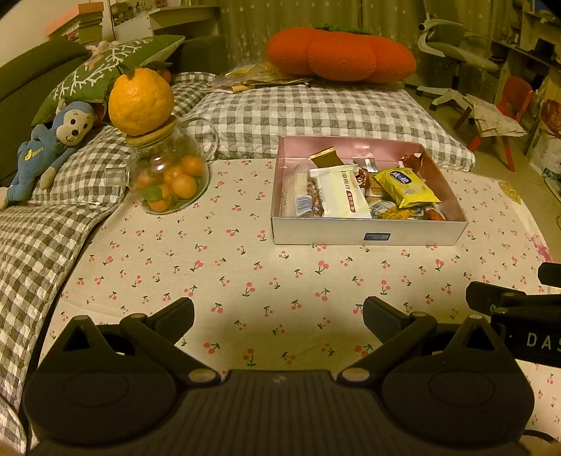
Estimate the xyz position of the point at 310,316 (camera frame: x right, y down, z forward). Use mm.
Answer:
(33, 80, 255)

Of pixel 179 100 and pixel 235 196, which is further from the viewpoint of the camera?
pixel 179 100

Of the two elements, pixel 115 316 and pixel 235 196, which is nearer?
pixel 115 316

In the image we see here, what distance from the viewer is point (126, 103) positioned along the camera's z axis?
255 millimetres

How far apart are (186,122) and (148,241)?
0.794 feet

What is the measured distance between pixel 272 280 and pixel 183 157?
232 millimetres

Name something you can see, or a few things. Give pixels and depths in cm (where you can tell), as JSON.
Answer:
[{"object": "blue monkey toy", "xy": [52, 139]}, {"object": "white packet", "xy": [342, 190], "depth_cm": 30.4}, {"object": "yellow packet", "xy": [408, 186], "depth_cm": 30.5}]

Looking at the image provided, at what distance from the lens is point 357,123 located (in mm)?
411

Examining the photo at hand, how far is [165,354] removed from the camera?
2.63 inches

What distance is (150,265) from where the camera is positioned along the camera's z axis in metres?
0.313

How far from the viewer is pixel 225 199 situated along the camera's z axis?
384 millimetres

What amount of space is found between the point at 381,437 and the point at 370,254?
0.902ft

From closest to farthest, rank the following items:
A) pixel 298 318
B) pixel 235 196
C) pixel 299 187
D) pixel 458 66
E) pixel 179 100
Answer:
pixel 298 318
pixel 299 187
pixel 235 196
pixel 179 100
pixel 458 66

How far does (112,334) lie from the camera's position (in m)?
0.076

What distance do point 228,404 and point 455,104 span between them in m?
2.145

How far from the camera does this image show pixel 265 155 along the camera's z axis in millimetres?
444

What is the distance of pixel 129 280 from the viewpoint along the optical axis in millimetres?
300

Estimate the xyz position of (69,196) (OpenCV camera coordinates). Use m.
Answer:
(-0.423, -0.084, 0.398)
